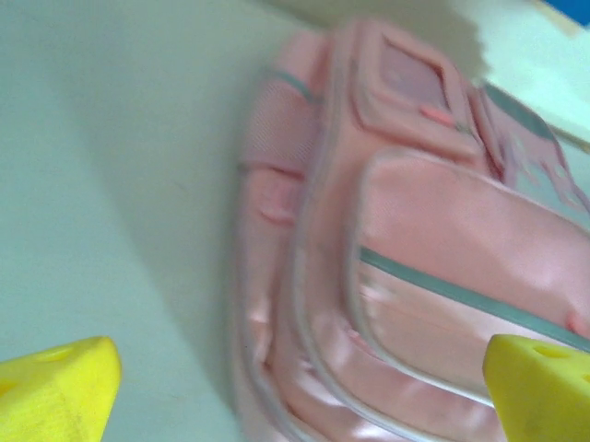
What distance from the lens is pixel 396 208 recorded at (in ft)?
0.78

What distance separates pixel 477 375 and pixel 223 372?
0.17m

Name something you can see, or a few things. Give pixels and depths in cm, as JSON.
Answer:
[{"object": "bag", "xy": [415, 239], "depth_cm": 23.4}]

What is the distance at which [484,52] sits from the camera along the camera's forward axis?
0.49 metres

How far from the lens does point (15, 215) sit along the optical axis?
0.791 feet

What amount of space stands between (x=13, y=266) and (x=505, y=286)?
32.6cm

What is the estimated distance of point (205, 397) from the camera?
0.25 m

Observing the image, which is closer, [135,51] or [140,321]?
[140,321]

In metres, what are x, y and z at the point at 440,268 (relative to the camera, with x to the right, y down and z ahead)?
(0.093, 0.031, 0.232)

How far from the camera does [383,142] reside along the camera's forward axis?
0.28m

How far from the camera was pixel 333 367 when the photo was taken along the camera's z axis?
0.696 ft

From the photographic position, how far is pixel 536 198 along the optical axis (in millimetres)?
285

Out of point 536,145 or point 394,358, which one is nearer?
point 394,358

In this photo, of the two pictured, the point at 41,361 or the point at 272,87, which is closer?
the point at 41,361

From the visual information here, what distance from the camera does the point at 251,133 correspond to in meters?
0.29

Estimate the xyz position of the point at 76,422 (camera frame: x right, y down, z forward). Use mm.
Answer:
(-48, 44, 78)

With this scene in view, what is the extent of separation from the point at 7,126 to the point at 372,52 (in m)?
0.29

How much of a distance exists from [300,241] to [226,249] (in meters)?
0.08
